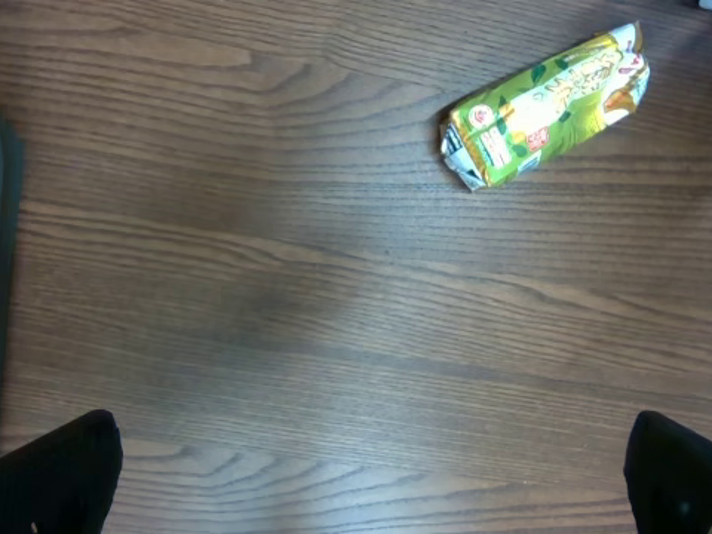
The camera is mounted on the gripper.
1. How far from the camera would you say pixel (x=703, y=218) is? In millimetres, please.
About 357 millimetres.
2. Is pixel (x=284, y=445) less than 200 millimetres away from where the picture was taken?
No.
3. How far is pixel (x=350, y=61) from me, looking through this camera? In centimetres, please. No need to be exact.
About 33 centimetres.
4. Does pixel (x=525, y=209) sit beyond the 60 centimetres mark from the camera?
No.
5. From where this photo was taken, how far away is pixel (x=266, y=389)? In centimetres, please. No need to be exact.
It's 36 centimetres away.
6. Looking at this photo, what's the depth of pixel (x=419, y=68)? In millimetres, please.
Its depth is about 329 millimetres.
